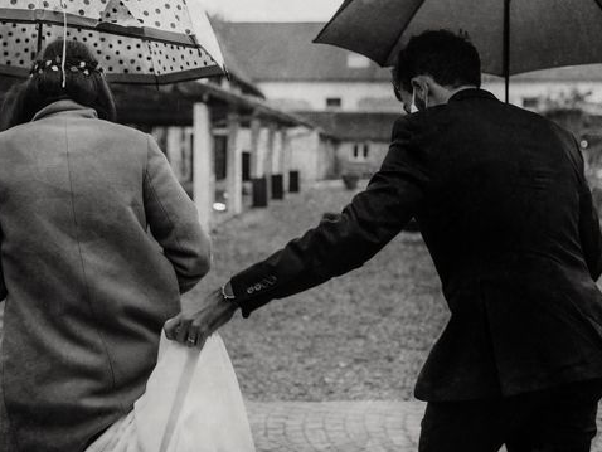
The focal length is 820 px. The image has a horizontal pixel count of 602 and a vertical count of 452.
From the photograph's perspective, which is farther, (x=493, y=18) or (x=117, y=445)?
(x=493, y=18)

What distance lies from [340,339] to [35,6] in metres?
5.76

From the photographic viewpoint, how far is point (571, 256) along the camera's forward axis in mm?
2368

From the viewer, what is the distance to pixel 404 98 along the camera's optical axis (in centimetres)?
266

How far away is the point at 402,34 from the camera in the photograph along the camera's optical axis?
12.2 feet

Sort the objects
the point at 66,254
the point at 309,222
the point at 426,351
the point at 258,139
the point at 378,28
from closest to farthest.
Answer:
the point at 66,254, the point at 378,28, the point at 426,351, the point at 309,222, the point at 258,139

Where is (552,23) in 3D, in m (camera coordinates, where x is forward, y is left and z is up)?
(3.84, -1.17, 0.94)

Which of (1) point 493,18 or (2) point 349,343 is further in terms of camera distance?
(2) point 349,343

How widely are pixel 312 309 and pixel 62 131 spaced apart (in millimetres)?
7311

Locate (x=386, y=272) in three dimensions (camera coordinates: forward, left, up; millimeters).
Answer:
(12416, -1282, -703)

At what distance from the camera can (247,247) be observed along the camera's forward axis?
1515 centimetres

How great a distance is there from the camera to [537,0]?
3820 millimetres

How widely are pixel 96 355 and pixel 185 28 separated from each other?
119 cm

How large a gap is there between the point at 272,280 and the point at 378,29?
1.75 meters

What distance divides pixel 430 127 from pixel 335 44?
1474mm

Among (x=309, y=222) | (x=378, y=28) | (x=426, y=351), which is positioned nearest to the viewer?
(x=378, y=28)

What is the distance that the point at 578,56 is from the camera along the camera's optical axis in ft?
12.7

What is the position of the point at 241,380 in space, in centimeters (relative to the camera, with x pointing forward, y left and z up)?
(639, 47, -121)

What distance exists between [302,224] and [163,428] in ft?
58.0

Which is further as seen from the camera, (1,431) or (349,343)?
(349,343)

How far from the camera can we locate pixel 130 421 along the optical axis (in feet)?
7.50

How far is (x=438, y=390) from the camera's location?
2366 mm

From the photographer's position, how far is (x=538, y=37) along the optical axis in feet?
12.9
